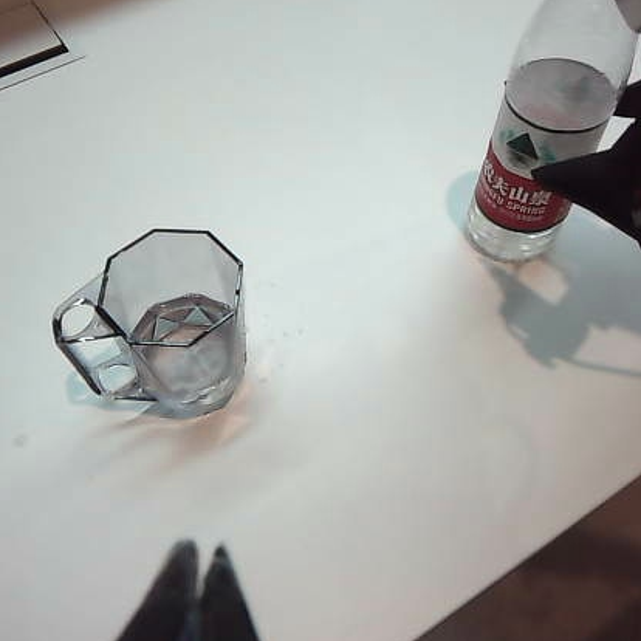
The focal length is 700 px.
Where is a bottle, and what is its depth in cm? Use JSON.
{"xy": [570, 71], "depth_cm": 38.0}
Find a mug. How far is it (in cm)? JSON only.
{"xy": [163, 316], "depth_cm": 46.3}
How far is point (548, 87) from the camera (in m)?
0.39
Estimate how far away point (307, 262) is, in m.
0.52
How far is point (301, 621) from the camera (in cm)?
38.3
